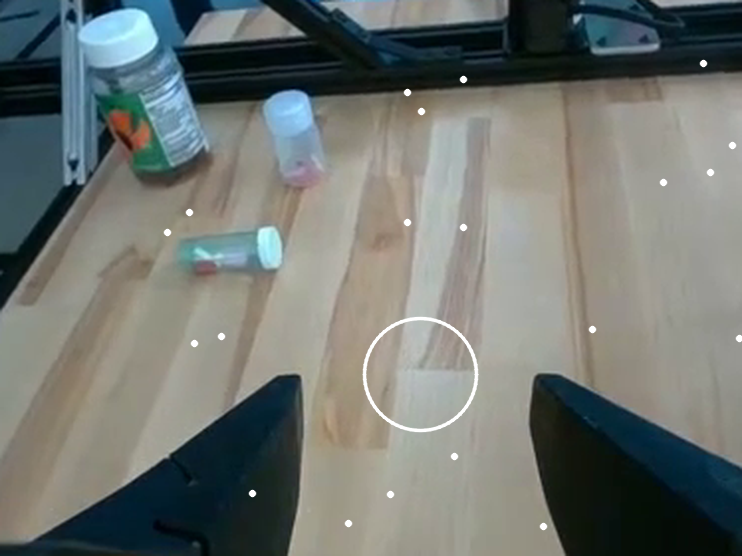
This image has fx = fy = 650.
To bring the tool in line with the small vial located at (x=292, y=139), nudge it left.
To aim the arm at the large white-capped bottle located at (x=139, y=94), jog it 17 cm to the left and 3 cm up.
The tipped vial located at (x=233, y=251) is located 32 cm from the end effector's fingertips.
